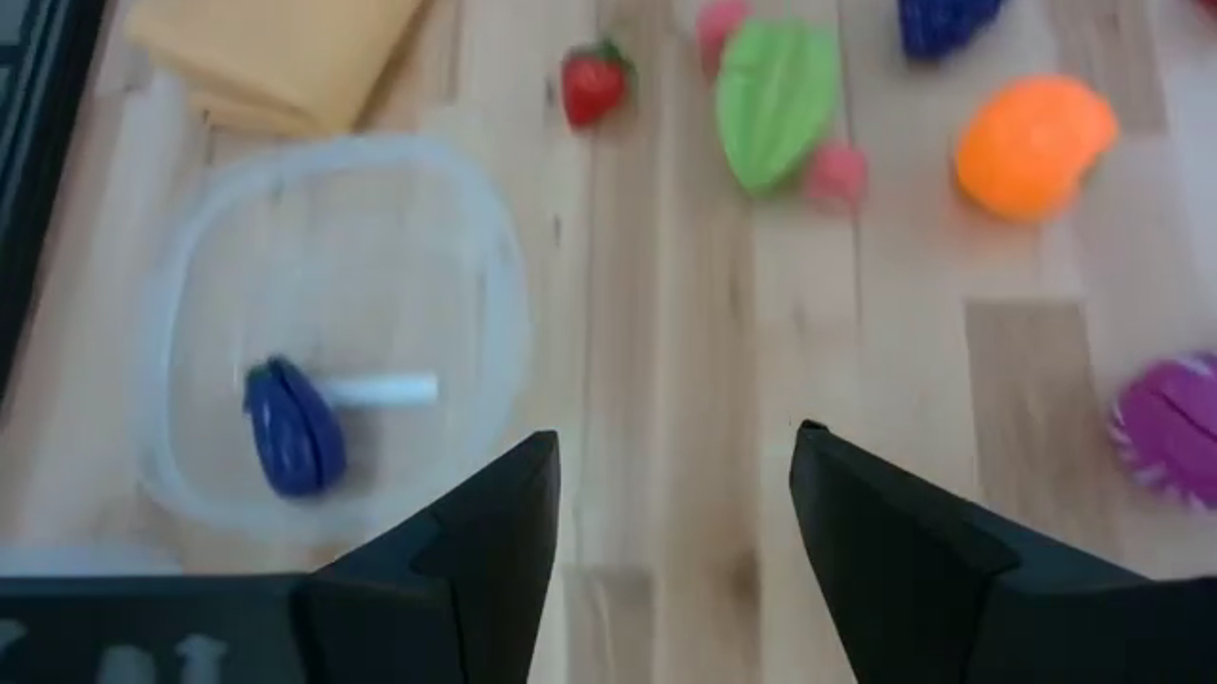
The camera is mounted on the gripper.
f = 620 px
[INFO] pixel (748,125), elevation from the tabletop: 30 mm
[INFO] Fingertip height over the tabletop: 159 mm
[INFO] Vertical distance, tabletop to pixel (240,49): 40 mm
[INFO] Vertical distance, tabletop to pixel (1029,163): 42 mm
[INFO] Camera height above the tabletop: 271 mm
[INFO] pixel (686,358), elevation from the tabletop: 0 mm
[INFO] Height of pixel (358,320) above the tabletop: 0 mm
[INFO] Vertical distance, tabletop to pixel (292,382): 30 mm
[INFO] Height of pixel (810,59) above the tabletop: 35 mm
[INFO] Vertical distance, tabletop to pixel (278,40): 35 mm
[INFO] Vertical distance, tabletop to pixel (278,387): 33 mm
